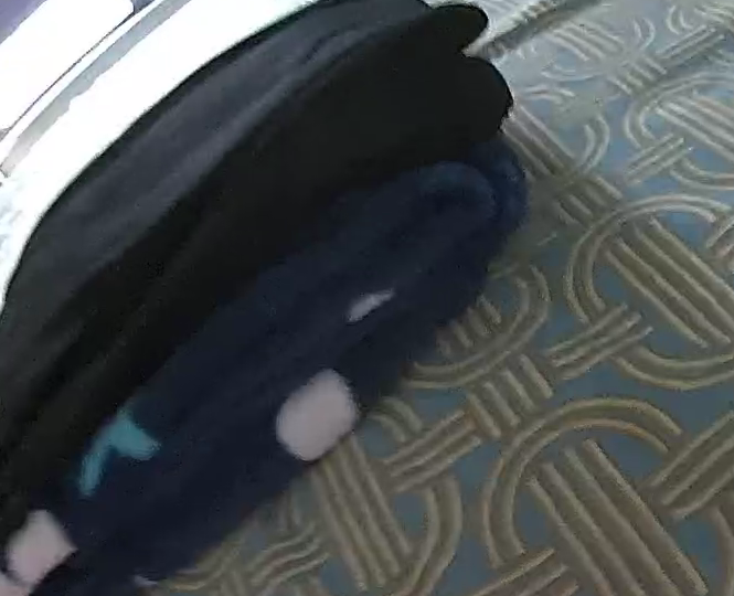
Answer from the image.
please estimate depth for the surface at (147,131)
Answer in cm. From the look of it, the surface at (147,131) is 34 cm from the camera.
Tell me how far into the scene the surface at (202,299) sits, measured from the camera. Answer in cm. In this image, the depth of the surface at (202,299) is roughly 22 cm.
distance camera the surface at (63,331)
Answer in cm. From the look of it, the surface at (63,331) is 24 cm from the camera.
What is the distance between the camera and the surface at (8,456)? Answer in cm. The estimated depth of the surface at (8,456) from the camera is 23 cm.
